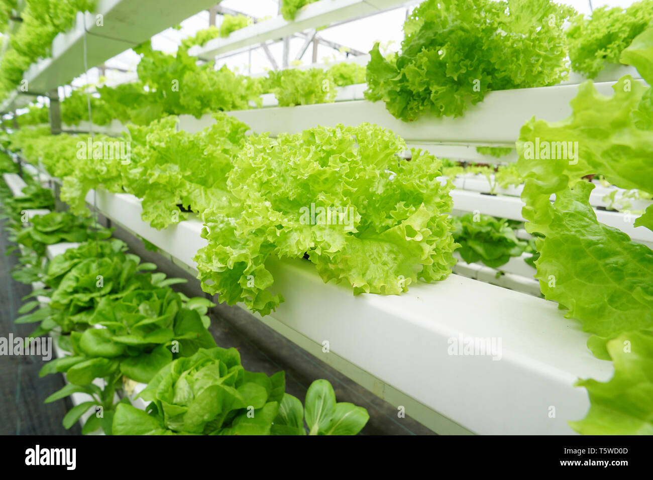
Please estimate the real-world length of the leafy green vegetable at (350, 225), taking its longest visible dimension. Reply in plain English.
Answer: The longest side of the leafy green vegetable at (350, 225) is approximately 29.8 centimetres.
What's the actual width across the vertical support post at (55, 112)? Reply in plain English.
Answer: A gripper closing on the vertical support post at (55, 112) needs an opening of about 5.8 centimetres.
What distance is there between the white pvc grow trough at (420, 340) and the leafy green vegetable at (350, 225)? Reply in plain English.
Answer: The white pvc grow trough at (420, 340) and the leafy green vegetable at (350, 225) sit about 14.4 centimetres from each other.
